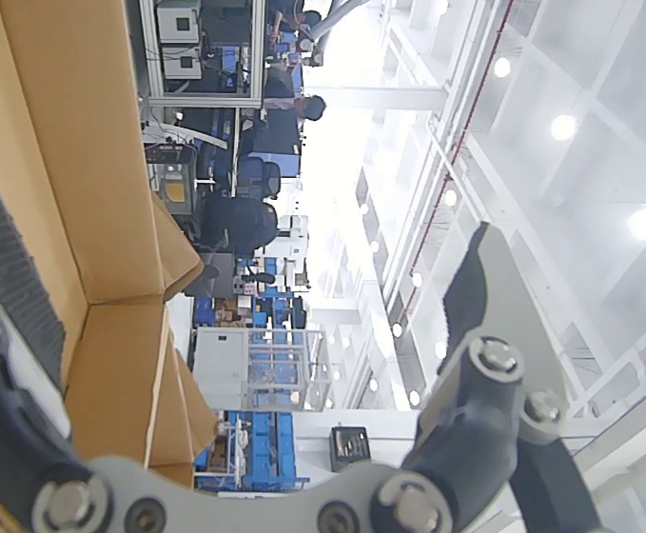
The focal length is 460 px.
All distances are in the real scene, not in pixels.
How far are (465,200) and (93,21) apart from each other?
416.8cm

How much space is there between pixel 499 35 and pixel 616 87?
114.4 centimetres

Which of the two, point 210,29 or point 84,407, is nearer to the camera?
point 84,407

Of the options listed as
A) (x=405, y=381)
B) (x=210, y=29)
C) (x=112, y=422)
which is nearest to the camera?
(x=112, y=422)

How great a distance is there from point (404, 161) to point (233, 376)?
3.729 meters

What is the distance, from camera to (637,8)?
99.51 inches

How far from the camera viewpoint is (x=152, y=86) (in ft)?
9.627

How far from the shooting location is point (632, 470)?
2.773m

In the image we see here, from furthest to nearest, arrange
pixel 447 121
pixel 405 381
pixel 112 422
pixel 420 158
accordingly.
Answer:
pixel 405 381, pixel 420 158, pixel 447 121, pixel 112 422

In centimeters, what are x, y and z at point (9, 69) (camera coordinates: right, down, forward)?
(-16.8, -10.5, 20.8)

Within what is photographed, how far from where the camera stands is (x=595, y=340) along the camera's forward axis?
116.51 inches

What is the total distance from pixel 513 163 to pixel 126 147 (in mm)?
3835

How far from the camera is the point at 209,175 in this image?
3.389 meters

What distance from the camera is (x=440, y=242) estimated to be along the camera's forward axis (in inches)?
188.15

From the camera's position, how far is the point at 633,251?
110.20 inches

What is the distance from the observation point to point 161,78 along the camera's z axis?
2891mm

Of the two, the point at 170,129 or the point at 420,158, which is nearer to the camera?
the point at 170,129

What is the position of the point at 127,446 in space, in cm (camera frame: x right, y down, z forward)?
(-12.6, 11.8, 29.2)

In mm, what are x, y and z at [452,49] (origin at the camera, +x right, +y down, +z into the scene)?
(1225, -2020, 4273)

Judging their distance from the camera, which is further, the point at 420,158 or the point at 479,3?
the point at 420,158

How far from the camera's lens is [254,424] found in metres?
7.000

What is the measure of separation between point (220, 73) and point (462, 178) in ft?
7.462

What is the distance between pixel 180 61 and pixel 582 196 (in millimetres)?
2767
